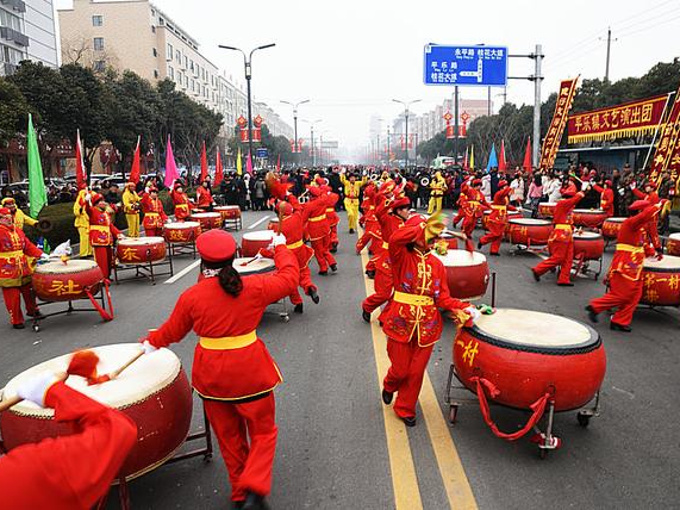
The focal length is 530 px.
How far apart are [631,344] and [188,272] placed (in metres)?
7.78

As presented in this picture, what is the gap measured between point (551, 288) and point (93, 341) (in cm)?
676

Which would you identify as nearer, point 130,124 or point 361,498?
point 361,498

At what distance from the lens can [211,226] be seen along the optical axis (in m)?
13.2

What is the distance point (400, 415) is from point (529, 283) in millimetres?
5716

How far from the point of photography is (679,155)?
45.8 ft

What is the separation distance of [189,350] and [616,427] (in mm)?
4158

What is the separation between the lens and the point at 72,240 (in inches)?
534

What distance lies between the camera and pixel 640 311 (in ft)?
23.3

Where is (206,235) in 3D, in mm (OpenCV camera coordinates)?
(-756, -111, 3019)

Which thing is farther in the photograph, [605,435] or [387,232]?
[387,232]

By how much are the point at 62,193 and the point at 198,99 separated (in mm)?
61425

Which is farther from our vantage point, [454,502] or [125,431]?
[454,502]

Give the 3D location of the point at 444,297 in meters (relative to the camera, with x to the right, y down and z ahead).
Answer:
(0.79, 0.32, 3.99)

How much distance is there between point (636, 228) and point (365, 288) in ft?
13.3

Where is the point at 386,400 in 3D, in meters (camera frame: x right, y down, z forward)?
(0.38, 1.18, 4.30)

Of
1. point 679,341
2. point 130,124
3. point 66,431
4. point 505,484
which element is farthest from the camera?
point 130,124

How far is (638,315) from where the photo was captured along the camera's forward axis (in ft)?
22.8

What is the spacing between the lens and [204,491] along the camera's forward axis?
3294mm

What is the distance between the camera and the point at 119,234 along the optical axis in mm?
9236

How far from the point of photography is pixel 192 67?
7125 cm

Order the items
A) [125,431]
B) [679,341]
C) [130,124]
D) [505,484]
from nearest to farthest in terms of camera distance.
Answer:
[125,431] → [505,484] → [679,341] → [130,124]

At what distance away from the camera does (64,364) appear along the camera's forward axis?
3.27 meters
